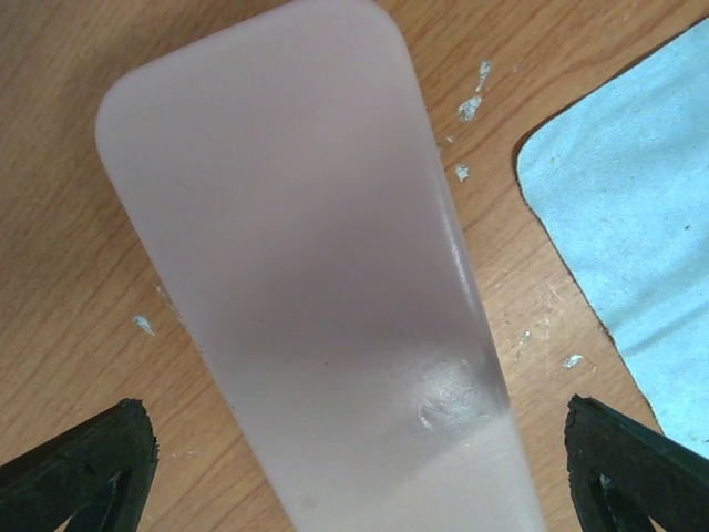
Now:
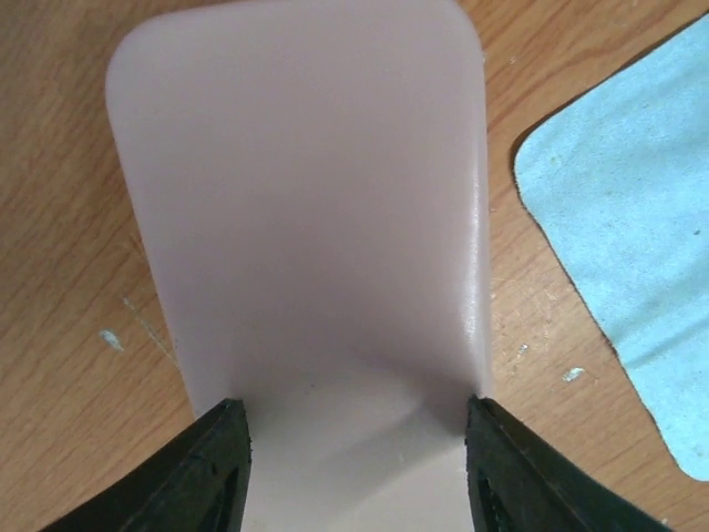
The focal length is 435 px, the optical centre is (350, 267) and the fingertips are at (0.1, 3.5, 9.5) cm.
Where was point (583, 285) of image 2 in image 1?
[581, 276]
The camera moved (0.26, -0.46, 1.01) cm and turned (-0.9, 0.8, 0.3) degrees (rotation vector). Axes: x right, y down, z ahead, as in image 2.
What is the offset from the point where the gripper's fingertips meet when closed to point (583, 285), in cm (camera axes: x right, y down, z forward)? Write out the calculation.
Match in image 1: (581, 276)
Lens distortion: small
Without the rotation = (581, 276) rotated by (0.9, -0.8, -0.3) degrees = (573, 268)
Disparity in y = 268 - 285 = -17 px
Pixels from centre = 268 - 267 = 1 px
Depth = (focal length × move down - pixels from centre × move ahead) / disparity = (435 × (-0.46) - 1 × 1.01) / (-17) = (-200.1 - 1.01) / (-17) = -201.11 / (-17) = 11.8 cm
Right of the camera = (x - centre x) × depth / focal length = (583 - 350) × 11.8 / 435 = 6.3 cm
Down from the camera = (y - centre y) × depth / focal length = (285 - 267) × 11.8 / 435 = 0.5 cm
Offset = (right, down, depth) - fingertips = (6.3, 0.5, 11.8) - (0.1, 3.5, 9.5) = (6.2, -3.0, 2.3) cm
Between the fingers? no
